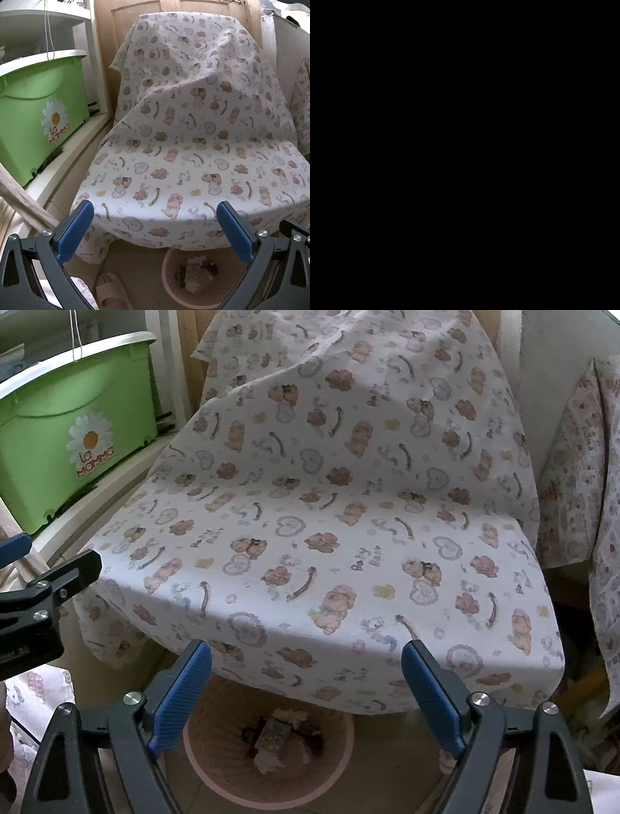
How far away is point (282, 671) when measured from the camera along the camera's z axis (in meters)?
0.235

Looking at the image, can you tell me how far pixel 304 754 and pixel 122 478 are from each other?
64.4 centimetres

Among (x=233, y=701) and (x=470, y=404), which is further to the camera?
(x=233, y=701)

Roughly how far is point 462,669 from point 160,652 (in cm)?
68.7

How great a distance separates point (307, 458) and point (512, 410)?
0.311 meters

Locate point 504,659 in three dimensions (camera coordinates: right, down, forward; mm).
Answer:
(151, 75, 161)

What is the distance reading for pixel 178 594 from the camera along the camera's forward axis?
219 millimetres

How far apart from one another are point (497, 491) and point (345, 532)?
22.5 cm

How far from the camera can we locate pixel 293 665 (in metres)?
0.218

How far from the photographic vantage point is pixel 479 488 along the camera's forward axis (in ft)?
0.983

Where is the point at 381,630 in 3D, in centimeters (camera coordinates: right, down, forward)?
(5.2, 5.0, 19.0)

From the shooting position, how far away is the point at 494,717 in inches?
2.17

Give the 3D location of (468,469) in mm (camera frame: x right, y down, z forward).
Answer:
(202, -119, 289)

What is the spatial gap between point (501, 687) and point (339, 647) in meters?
0.150

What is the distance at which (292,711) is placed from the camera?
510 mm

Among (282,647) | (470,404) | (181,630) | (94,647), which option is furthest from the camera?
(94,647)

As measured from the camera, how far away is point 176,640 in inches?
10.20

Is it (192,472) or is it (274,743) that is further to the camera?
(274,743)

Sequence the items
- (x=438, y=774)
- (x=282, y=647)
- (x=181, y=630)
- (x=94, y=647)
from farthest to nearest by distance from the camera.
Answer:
(x=438, y=774)
(x=94, y=647)
(x=181, y=630)
(x=282, y=647)

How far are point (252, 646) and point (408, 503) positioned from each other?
0.240 metres

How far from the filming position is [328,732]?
444 mm

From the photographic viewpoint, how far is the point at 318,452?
334 mm

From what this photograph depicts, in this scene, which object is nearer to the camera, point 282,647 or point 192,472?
point 282,647
